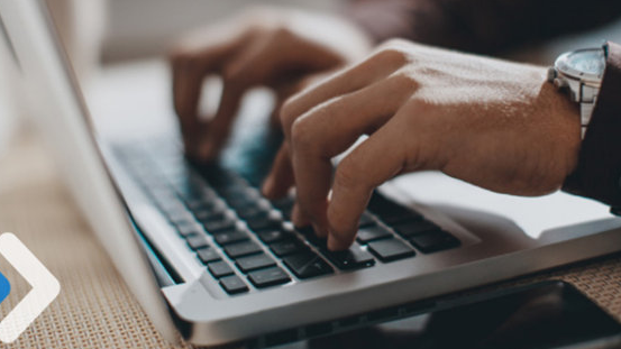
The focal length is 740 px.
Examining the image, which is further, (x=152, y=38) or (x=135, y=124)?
(x=152, y=38)

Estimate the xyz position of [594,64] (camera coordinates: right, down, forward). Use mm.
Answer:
(168, -65, 427)

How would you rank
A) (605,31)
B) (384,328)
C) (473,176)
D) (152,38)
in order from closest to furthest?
(384,328) < (473,176) < (605,31) < (152,38)

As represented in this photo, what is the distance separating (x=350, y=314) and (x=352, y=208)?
0.06 meters

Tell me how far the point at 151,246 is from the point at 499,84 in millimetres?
240

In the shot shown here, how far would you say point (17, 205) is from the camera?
0.64 metres

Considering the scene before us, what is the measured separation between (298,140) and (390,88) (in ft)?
0.21

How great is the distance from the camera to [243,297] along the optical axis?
1.20ft

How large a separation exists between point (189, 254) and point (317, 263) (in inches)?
3.3

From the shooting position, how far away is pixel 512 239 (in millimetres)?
409

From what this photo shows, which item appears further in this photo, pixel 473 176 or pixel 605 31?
pixel 605 31

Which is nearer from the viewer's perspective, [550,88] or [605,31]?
[550,88]

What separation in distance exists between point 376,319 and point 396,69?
0.55 ft

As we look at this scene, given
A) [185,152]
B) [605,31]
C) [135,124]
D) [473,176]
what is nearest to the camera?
[473,176]

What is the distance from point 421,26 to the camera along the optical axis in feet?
3.00

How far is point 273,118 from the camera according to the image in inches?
28.9

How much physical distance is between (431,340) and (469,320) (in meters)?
0.03

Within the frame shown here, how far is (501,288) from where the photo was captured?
39cm

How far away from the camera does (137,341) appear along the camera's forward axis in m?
0.38

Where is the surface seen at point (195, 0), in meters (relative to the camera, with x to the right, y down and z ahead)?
(-0.24, -0.37, 1.55)

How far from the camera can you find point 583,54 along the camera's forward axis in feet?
1.45

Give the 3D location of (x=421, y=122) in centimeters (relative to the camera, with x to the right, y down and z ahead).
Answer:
(6, -3, 41)

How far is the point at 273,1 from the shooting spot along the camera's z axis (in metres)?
1.63
